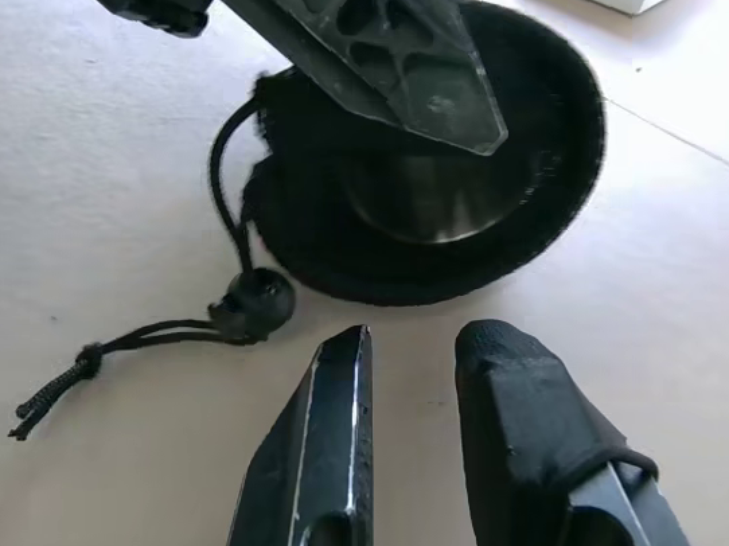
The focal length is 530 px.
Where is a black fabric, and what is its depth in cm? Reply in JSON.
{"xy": [537, 439], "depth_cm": 6.1}
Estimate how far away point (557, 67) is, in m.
0.12
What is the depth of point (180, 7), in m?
0.11
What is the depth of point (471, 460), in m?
0.07
